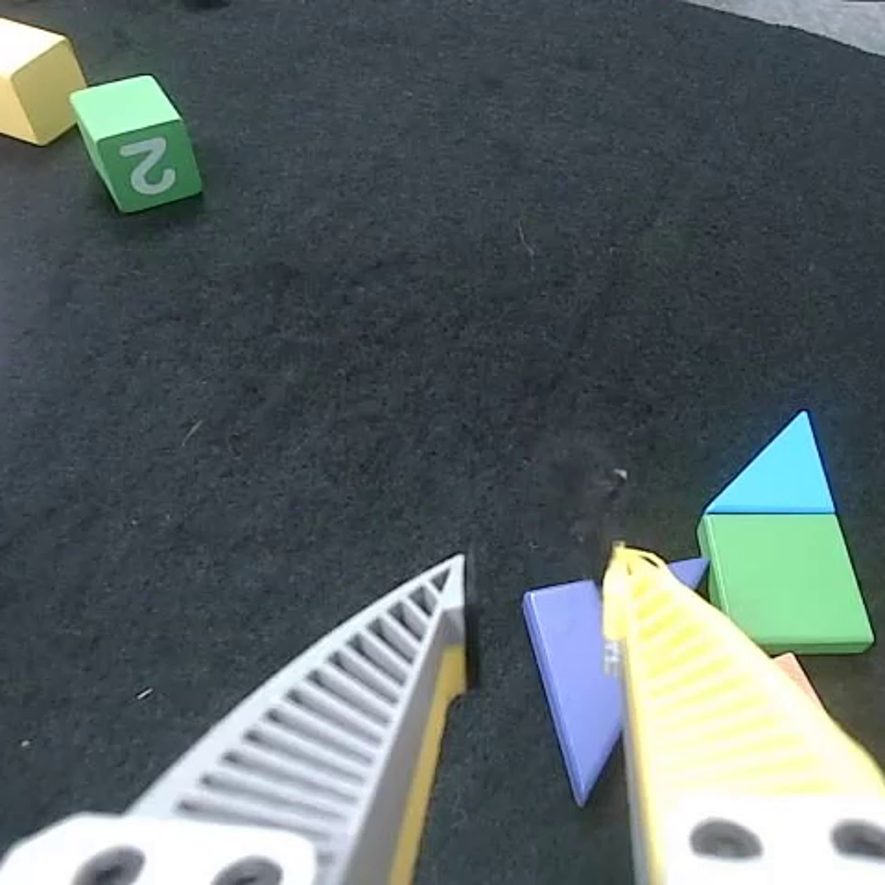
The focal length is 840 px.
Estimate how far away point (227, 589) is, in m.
0.197
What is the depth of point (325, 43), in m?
0.337
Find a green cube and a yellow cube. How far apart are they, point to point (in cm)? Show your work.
Green cube: pixel (139, 165), depth ≈ 26.2 cm
Yellow cube: pixel (17, 78), depth ≈ 26.6 cm
Offset across the image ≈ 5.1 cm
Depth offset = 26.6 - 26.2 = 0.4 cm
Straight-line distance = sqrt(offset across the image^2 + depth offset^2) = sqrt(5.1^2 + 0.4^2) = 5.1 cm
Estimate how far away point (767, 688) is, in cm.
9.9
